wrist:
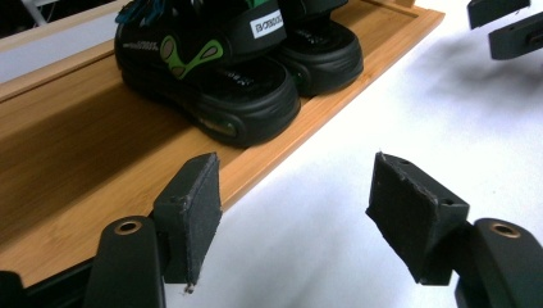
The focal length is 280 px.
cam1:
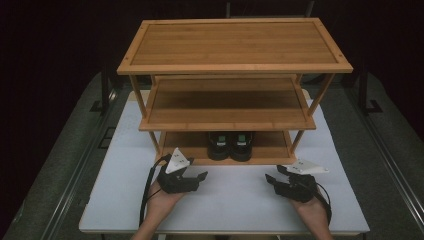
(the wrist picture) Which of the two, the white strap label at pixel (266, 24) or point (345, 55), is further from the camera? point (345, 55)
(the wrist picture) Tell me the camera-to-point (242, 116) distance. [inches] 6.8 in
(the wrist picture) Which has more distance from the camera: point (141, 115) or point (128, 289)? point (141, 115)
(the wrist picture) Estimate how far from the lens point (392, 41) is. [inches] 10.5 in
